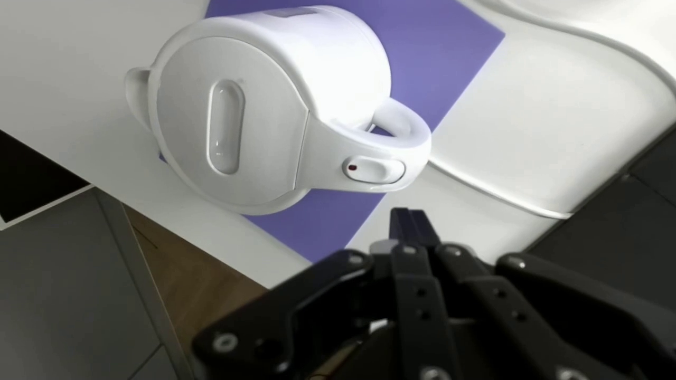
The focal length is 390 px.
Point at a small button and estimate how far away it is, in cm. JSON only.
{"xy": [372, 170], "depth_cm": 22.6}
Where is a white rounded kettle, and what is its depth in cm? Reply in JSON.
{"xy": [265, 110], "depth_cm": 22.0}
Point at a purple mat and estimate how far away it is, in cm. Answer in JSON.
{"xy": [454, 64], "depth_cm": 34.8}
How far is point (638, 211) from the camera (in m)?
0.344
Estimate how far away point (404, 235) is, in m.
0.140
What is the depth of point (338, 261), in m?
0.118
